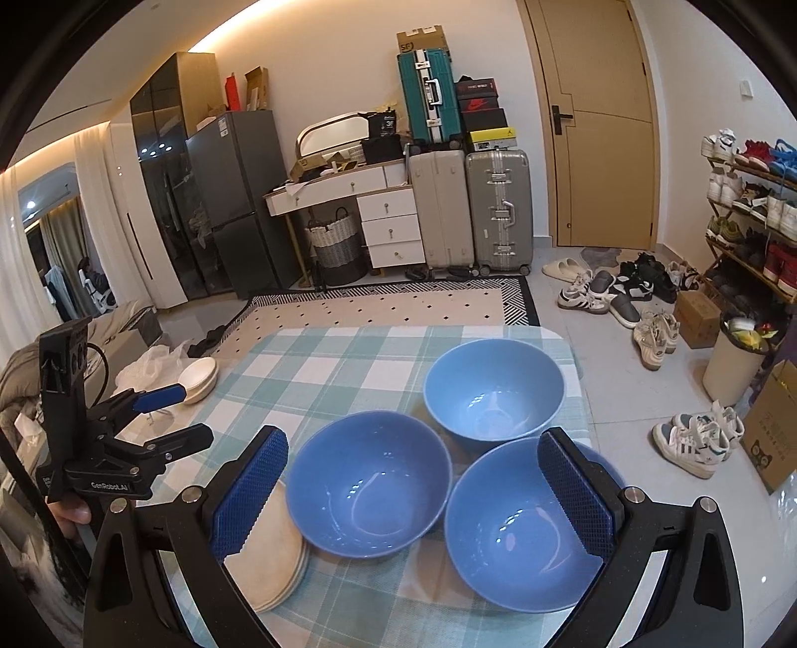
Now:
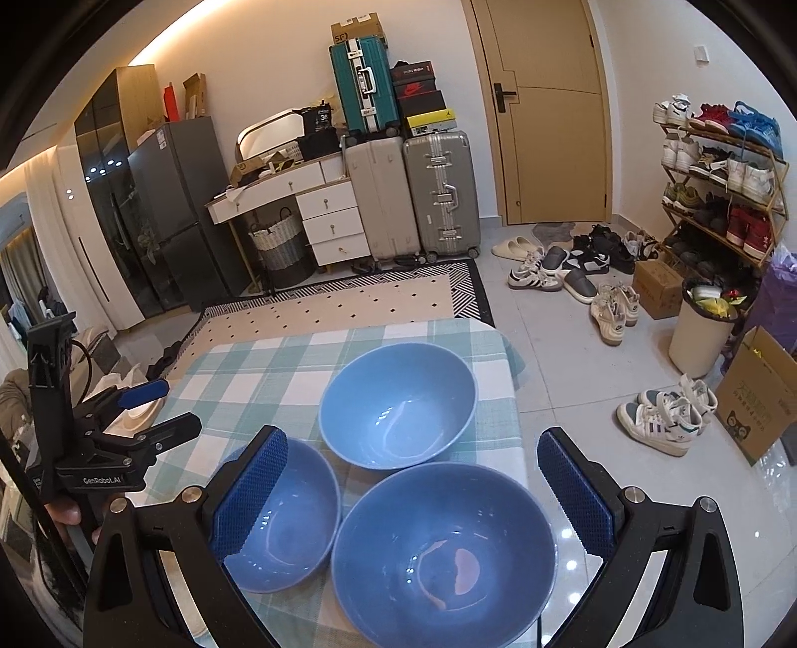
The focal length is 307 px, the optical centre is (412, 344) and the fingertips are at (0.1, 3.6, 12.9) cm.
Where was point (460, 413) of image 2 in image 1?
[544, 405]
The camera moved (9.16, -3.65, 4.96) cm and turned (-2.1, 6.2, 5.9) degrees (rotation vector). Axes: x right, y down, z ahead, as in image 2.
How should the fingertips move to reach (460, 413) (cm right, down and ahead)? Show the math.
Same point in image 1: (544, 405)
Lens distortion: too large to triangulate
Depth ≈ 37.8 cm
Right of the camera ≈ 6.0 cm
Down from the camera ≈ 8.7 cm
From the fingertips = (right, down, depth) − fingertips = (6.0, 8.7, 37.8) − (0.1, 3.6, 12.9) = (5.9, 5.1, 24.9) cm
Is that point where the fingertips would close? no
